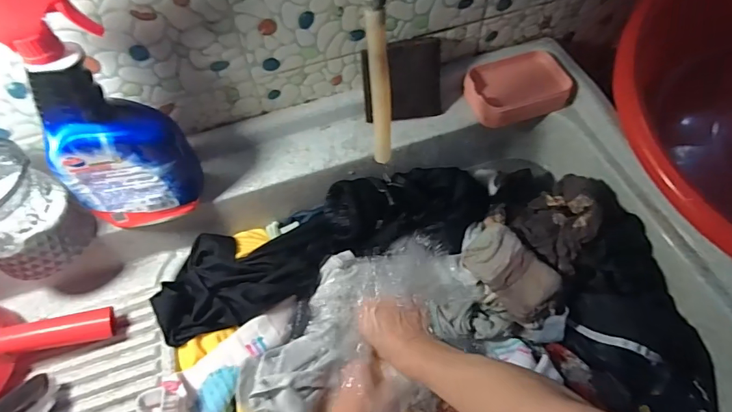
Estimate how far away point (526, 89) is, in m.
0.57
